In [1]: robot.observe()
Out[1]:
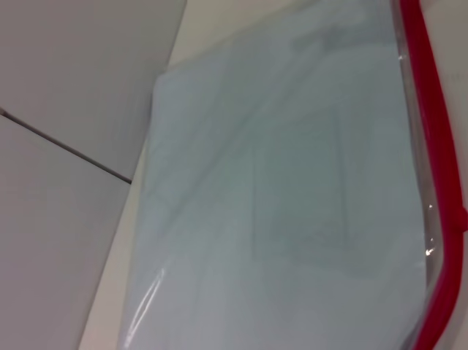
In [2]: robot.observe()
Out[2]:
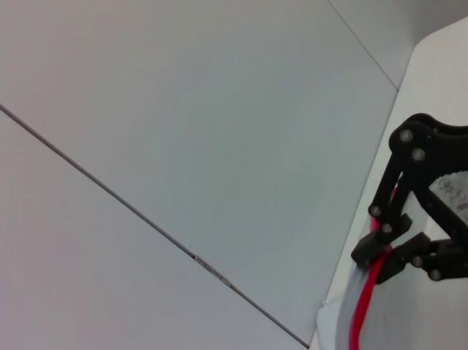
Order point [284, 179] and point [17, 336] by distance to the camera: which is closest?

That would be point [17, 336].

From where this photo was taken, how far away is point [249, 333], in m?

Approximately 0.420m.

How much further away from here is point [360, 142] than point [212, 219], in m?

By about 0.157m.

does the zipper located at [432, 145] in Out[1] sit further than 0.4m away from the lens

no

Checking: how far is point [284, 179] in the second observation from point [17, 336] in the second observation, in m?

Best guess: 0.288m.

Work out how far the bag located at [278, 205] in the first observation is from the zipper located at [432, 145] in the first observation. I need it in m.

Around 0.094m, point to point.

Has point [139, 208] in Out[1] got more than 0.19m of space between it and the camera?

yes

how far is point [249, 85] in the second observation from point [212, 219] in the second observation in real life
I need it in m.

About 0.154m, straight-line.

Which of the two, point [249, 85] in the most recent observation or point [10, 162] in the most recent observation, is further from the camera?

Farther: point [249, 85] in the most recent observation

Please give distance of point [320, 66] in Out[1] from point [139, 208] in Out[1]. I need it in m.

Roughly 0.183m.

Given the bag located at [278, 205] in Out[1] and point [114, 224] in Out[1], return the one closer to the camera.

I'd say the bag located at [278, 205] in Out[1].

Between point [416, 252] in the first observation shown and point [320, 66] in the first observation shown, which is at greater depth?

Point [320, 66] in the first observation shown, by depth.

